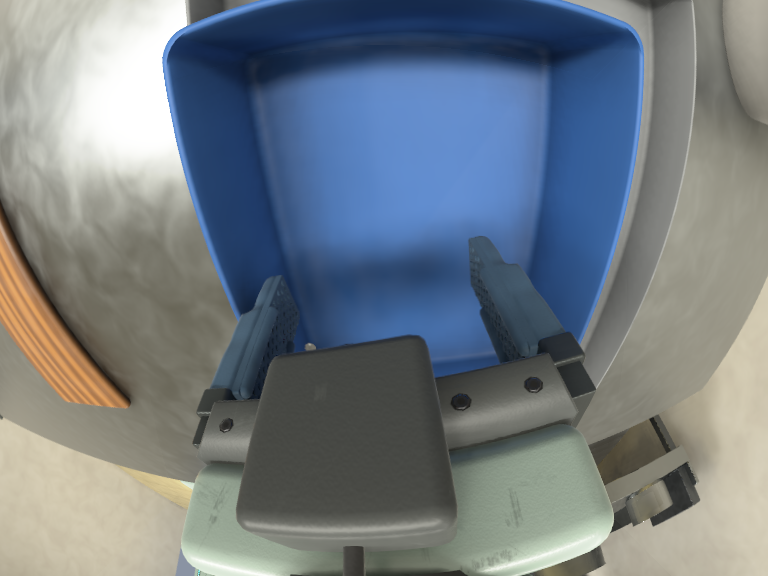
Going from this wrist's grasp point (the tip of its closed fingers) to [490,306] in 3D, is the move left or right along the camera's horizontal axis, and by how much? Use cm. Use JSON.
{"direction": "right", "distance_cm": 4.8}

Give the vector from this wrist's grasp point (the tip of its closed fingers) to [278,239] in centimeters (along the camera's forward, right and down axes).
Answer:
(5.1, -7.2, -3.0)

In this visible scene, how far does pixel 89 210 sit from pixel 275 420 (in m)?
0.31

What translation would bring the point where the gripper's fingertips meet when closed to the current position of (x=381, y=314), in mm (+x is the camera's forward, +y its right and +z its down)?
(100, 1, 27)

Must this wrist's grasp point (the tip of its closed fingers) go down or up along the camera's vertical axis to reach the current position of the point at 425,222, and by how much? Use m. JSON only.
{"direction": "up", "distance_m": 0.041}

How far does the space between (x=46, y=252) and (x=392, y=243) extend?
40.7 cm

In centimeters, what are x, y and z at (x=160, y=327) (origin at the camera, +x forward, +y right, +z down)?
(27.2, -24.2, 4.3)

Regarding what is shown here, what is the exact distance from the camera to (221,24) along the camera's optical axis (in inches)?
2.86

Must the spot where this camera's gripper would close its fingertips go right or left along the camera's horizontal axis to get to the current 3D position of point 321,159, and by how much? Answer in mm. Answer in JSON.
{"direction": "left", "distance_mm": 37}

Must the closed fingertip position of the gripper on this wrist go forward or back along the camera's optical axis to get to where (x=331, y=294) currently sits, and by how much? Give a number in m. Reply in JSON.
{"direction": "forward", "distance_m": 0.086}

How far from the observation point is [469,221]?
0.21 meters

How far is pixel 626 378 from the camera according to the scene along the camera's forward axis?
1.210 ft

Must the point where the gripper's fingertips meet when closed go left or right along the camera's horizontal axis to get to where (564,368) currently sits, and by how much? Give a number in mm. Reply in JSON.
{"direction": "right", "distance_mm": 54}

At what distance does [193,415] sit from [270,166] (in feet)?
1.29

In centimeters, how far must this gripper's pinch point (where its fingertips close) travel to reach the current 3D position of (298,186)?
9.0

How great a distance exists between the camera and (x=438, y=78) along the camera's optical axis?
0.509 feet

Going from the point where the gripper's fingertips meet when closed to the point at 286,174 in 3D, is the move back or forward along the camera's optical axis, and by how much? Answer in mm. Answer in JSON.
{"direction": "forward", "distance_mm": 29}

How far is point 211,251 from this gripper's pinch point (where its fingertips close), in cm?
8.3

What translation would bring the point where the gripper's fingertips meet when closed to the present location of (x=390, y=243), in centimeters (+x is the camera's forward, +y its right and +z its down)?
(6.2, 0.8, -2.7)

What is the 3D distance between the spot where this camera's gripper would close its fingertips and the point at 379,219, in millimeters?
66
